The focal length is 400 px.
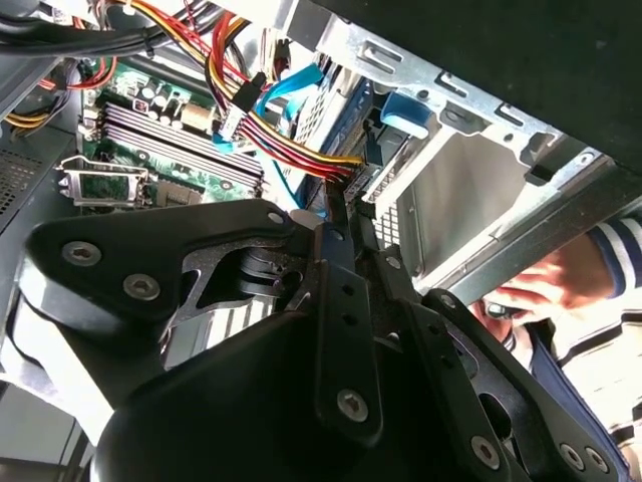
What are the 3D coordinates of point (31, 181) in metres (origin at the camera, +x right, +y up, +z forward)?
(-0.221, 0.044, 0.302)

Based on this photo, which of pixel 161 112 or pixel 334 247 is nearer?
pixel 334 247

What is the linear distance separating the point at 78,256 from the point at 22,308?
0.048 ft

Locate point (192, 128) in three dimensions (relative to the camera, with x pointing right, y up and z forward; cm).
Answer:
(-10.2, 8.8, 31.5)

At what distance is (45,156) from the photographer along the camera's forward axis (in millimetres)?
318

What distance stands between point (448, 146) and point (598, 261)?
22.5 cm

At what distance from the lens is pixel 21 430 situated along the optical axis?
116.1cm

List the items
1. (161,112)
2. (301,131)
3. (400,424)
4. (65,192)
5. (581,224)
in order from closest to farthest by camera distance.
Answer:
(400,424)
(581,224)
(301,131)
(161,112)
(65,192)

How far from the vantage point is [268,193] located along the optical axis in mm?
356

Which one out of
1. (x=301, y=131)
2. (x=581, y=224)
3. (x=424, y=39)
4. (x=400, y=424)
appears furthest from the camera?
(x=301, y=131)

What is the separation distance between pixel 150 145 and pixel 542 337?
587 mm

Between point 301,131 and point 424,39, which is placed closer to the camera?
point 424,39

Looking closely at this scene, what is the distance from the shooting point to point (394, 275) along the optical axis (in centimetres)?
12.2

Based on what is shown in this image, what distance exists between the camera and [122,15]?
0.241 m

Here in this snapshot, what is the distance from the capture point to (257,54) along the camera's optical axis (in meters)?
0.273

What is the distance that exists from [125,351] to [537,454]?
86 millimetres

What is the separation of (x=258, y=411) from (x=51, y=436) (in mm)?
1474

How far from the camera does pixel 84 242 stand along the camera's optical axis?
0.249 feet

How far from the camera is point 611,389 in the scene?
0.515m

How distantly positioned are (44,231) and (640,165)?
16.5 cm

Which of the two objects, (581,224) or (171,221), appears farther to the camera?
(581,224)

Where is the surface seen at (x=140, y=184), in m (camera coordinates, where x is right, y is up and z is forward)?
(-0.163, 0.050, 0.360)

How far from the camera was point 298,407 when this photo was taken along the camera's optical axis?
68mm
